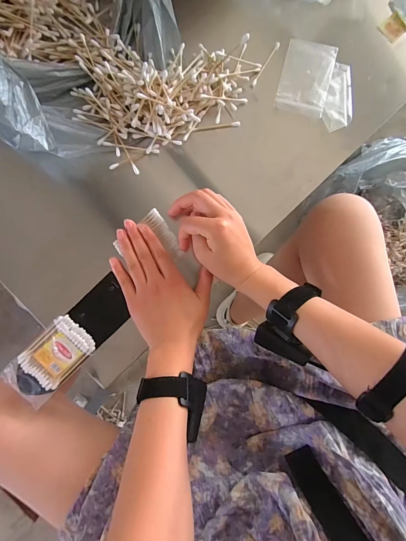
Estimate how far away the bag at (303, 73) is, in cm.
40.1
